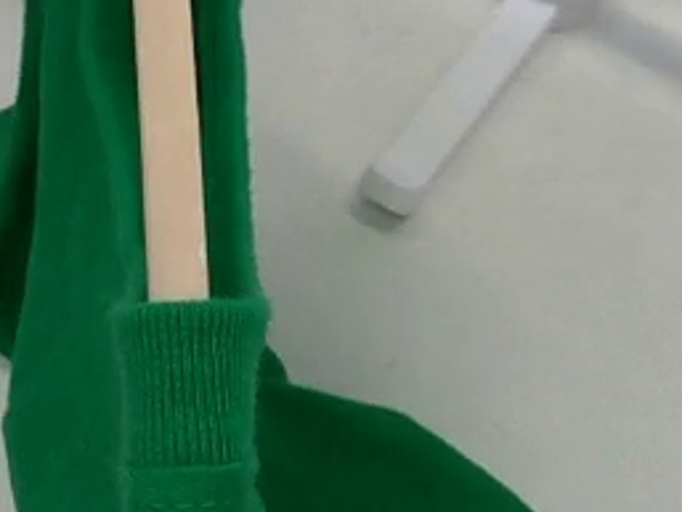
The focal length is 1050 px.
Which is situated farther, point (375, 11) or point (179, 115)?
point (375, 11)

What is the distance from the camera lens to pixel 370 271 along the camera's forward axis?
0.56 m

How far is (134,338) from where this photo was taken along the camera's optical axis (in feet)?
0.36

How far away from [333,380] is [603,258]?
0.510ft

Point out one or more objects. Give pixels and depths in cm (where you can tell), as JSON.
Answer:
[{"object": "green ribbed hem", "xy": [192, 407], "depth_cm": 11.0}, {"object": "hanger bar", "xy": [168, 35]}]

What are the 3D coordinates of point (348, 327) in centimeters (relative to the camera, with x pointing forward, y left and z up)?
(54.7, -0.3, -3.8)

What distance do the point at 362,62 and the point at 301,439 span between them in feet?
0.79

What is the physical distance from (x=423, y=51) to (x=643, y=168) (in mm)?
141

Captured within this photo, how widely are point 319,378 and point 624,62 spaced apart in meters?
0.26

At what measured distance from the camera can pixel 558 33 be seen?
0.64m

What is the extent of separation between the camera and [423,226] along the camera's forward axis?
57.6 centimetres

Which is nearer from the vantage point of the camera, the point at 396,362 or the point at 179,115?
the point at 179,115

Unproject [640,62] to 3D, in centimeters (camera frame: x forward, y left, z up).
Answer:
(62.8, -16.6, 10.7)

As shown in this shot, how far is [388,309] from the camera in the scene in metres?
0.55

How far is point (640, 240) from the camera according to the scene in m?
0.57

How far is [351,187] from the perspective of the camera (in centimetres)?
58.9

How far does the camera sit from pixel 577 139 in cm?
60.3

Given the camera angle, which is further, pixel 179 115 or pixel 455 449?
pixel 455 449
